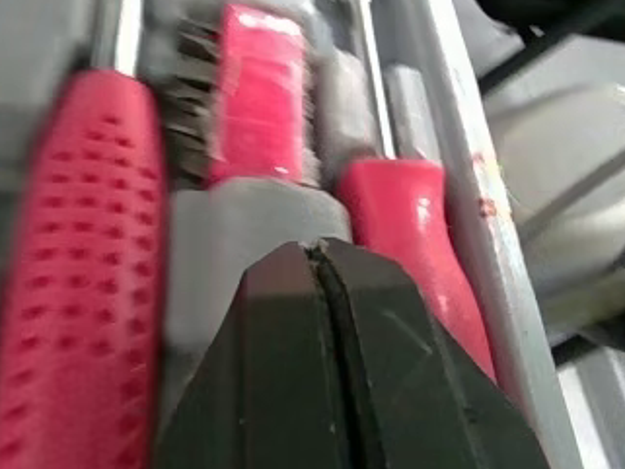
Prompt: How far away does the spot at pixel (x=343, y=125) sit from the point where this was shot?
Response: 15.3 centimetres

Prompt: How far away does the spot at pixel (x=43, y=100) sit from the point where this was shot?
Response: 12.7 centimetres

Prompt: How far away does the spot at pixel (x=8, y=6) sit from the point where this was shot?
Response: 13.5 centimetres

Prompt: How far away does the spot at pixel (x=294, y=277) sit from the point where this was shot?
Response: 8.2 centimetres

Prompt: How far away does the spot at pixel (x=36, y=37) sit from the point where this was shot?
Response: 13.3 centimetres

Prompt: How far away does the spot at pixel (x=322, y=74) sit from the point where this was shot?
Response: 16.2 centimetres

Prompt: How far is the spot at pixel (x=36, y=37) away from the spot at pixel (x=43, y=100)?
Response: 1.4 centimetres

